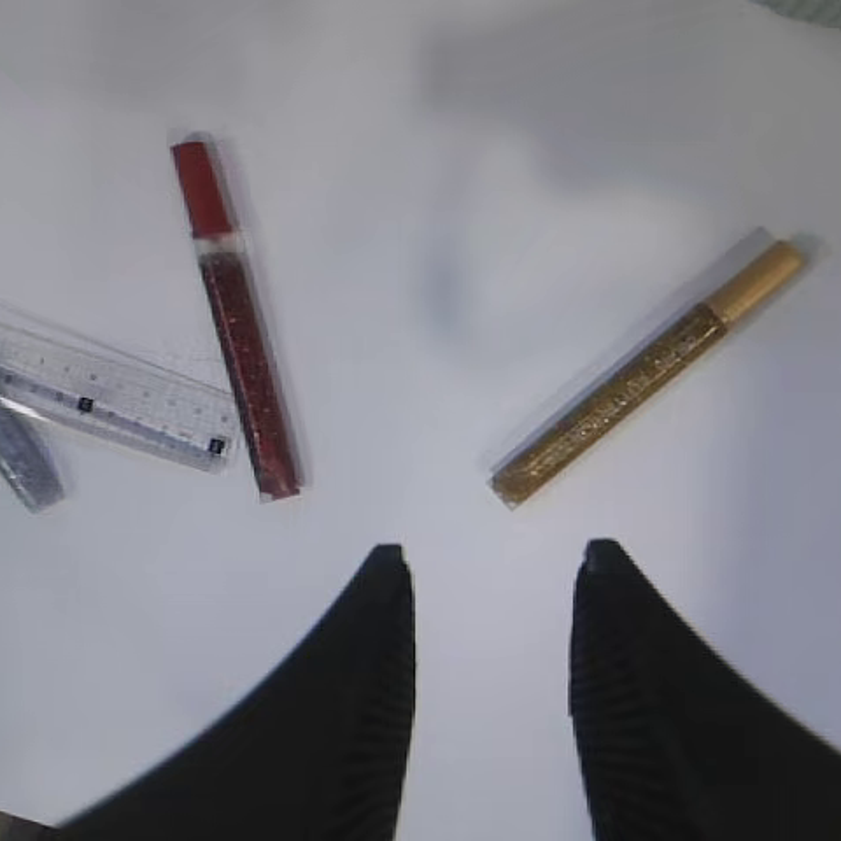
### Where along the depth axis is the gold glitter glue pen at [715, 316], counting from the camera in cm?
28.7 cm.

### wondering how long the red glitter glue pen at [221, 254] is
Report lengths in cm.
13.1 cm.

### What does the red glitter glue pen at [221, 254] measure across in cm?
1.5 cm.

